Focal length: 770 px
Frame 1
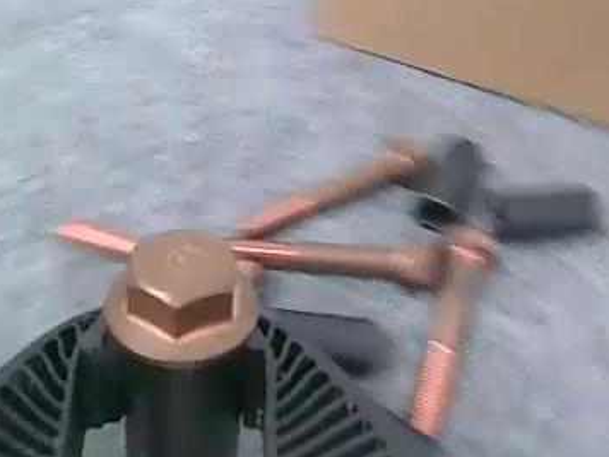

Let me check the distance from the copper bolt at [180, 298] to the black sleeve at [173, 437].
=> About 2.8 cm apart.
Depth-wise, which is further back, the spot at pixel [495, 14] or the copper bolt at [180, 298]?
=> The spot at pixel [495, 14] is further.
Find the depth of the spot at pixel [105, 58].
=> 33.1 cm, roughly.
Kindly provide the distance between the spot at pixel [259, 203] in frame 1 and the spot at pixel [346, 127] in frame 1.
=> I'd say 5.3 cm.
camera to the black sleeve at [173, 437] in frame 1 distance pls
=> 12.1 cm or so.
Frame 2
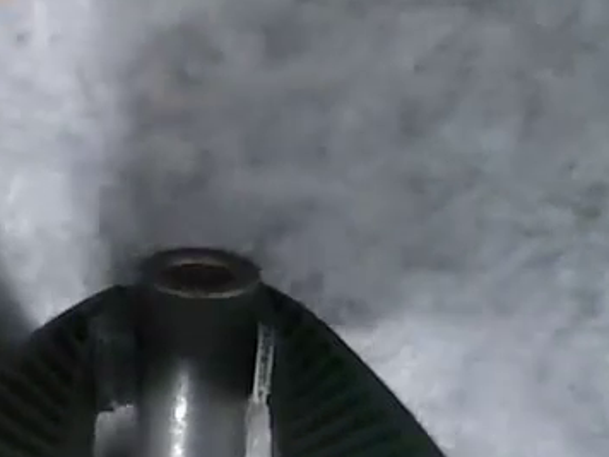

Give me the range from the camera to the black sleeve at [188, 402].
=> 10.7 cm or so.
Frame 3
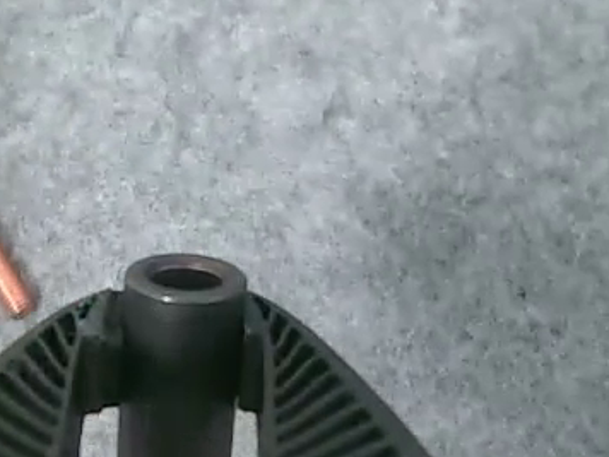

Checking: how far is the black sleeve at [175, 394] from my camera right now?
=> The camera is 12.2 cm from the black sleeve at [175, 394].
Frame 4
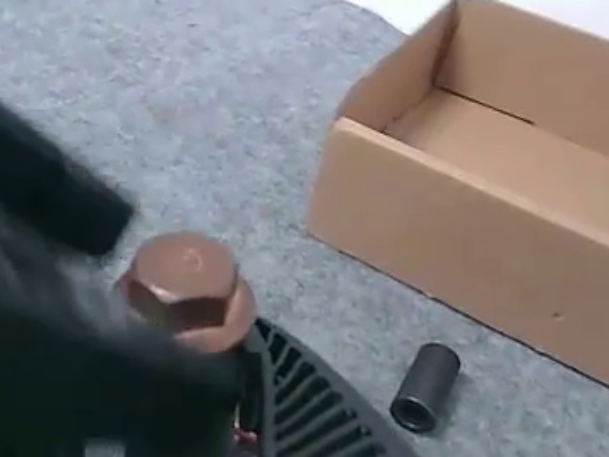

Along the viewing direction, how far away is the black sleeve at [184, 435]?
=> Maybe 12.0 cm.
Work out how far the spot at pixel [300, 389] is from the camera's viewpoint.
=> Estimated at 11.0 cm.
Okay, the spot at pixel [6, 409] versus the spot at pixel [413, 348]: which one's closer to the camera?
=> It's the spot at pixel [6, 409].
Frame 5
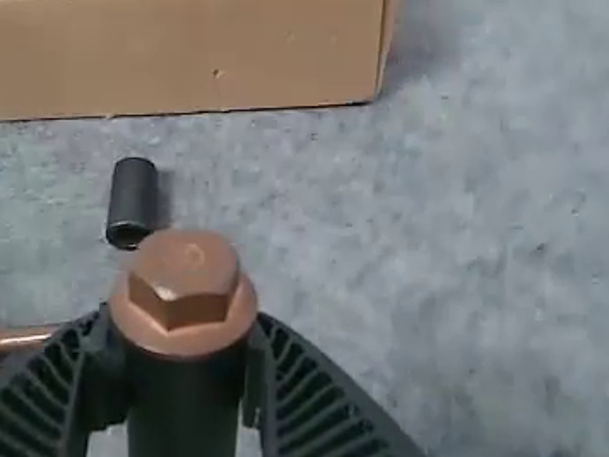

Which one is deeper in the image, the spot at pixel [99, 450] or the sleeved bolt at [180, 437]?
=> The farther one is the spot at pixel [99, 450].
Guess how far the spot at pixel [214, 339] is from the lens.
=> Looks like 11.4 cm.
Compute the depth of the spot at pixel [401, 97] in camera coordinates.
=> It's about 34.3 cm away.
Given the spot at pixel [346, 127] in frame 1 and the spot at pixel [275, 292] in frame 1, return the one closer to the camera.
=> the spot at pixel [275, 292] in frame 1
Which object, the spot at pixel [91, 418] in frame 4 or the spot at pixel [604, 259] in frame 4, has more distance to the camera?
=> The spot at pixel [604, 259] in frame 4, by depth.
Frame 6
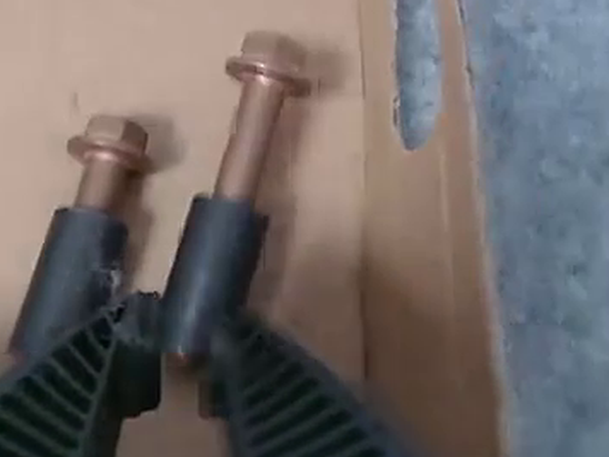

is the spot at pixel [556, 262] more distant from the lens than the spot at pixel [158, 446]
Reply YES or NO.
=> YES
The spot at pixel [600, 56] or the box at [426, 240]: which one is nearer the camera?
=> Pretty sure it's the box at [426, 240].
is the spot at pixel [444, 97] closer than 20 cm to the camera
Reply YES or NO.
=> YES
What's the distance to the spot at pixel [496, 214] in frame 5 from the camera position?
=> The spot at pixel [496, 214] in frame 5 sits about 30.5 cm away.
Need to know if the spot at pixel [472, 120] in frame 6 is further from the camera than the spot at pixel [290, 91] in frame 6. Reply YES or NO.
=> NO
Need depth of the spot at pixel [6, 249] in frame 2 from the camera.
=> That's 11.6 cm.
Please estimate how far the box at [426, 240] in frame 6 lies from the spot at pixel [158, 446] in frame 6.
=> The distance is about 6.9 cm.
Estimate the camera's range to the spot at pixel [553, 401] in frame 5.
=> Estimated at 26.0 cm.
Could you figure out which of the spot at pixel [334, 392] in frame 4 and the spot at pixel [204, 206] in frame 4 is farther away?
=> The spot at pixel [204, 206] in frame 4 is the more distant one.
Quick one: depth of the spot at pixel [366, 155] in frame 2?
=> The spot at pixel [366, 155] in frame 2 sits about 11.2 cm away.
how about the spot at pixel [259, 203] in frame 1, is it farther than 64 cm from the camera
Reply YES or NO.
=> NO
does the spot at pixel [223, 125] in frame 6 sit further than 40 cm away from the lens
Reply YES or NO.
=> NO
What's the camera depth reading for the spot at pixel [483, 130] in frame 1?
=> Roughly 32.0 cm from the viewpoint.
